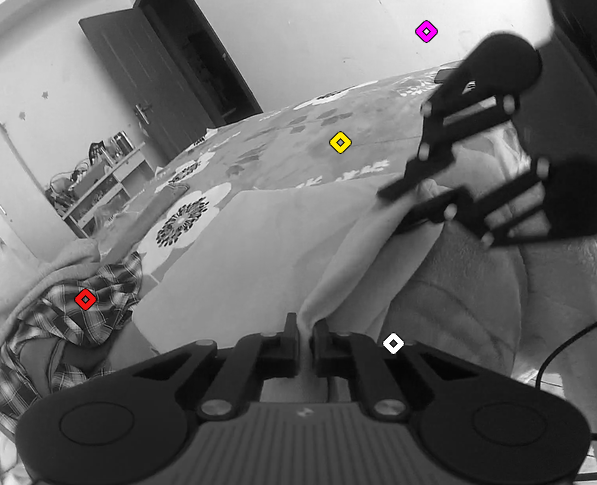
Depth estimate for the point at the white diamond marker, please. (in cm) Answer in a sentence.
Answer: The distance from the camera to the point at the white diamond marker is 16.5 centimeters.
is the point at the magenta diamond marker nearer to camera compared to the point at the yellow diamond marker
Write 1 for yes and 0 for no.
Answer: 0
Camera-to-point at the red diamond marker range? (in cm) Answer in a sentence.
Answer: The camera's distance to the point at the red diamond marker comes out to 38.5 centimeters.
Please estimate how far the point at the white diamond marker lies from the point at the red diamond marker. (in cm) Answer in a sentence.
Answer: As the crow flies, the point at the white diamond marker to the point at the red diamond marker is 46.7 centimeters.
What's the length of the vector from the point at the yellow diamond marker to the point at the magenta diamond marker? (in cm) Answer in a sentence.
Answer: The distance of the point at the yellow diamond marker from the point at the magenta diamond marker is about 115.8 centimeters.
